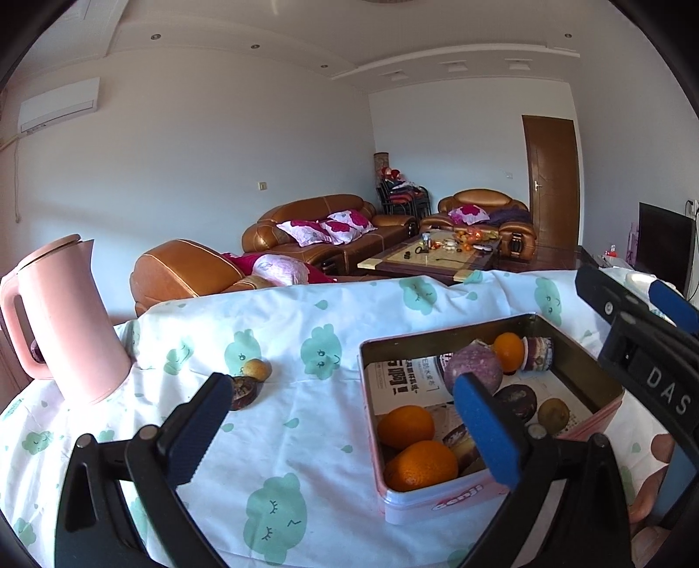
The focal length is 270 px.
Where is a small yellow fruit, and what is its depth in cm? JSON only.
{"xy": [257, 369], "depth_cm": 26.1}
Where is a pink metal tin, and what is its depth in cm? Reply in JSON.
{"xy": [441, 507], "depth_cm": 11.1}
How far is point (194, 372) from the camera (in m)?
0.273
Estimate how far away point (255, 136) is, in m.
2.421
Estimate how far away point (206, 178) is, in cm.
211.6
